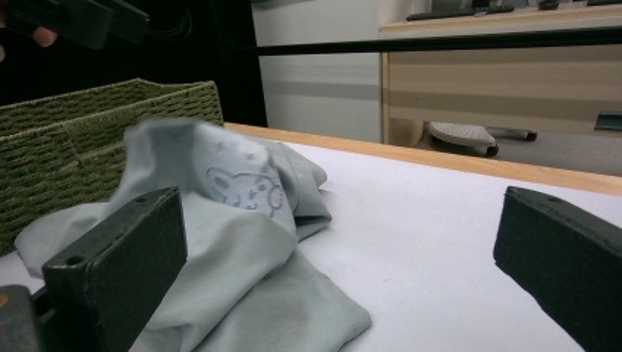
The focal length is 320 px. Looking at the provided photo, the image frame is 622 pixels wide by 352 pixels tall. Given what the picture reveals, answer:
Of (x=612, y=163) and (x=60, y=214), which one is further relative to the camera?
(x=612, y=163)

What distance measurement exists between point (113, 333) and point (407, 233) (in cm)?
28.2

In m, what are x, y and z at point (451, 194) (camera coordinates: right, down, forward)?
(0.161, 0.022, 0.365)

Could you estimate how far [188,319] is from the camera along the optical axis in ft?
0.637

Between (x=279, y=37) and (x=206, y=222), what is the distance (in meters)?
1.584

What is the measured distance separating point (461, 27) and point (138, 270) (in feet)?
4.760

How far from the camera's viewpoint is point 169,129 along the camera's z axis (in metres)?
0.257

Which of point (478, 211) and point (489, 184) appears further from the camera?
point (489, 184)

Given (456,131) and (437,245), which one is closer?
(437,245)

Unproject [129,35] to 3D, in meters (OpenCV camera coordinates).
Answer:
(-0.112, -0.087, 0.196)

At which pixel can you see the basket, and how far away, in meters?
[66, 140], 0.375 meters

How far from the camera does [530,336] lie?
20.4cm

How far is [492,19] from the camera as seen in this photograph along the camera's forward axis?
1.176 m

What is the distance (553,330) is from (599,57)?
1.261 meters

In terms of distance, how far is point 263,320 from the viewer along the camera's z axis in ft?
0.720

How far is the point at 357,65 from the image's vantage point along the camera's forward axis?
4.911 ft

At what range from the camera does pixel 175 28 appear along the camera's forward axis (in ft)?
4.723

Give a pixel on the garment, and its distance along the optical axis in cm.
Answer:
(242, 242), 22.6 cm

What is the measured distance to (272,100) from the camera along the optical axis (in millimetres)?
1867
